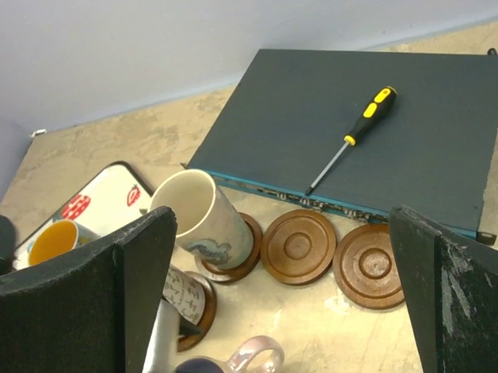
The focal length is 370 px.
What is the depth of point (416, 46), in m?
0.667
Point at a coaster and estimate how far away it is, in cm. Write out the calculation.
Position in the image: (300, 236)
Endpoints: (286, 284), (309, 211)
Span in the image = √((309 - 286)² + (284 - 211)²) = 77 px
Real span ≈ 10.7 cm
Distance from the camera = focal length · real span / span in the image = 370 · 10.7 / 77 = 51.4 cm
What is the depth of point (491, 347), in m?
0.077
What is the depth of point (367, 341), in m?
0.430
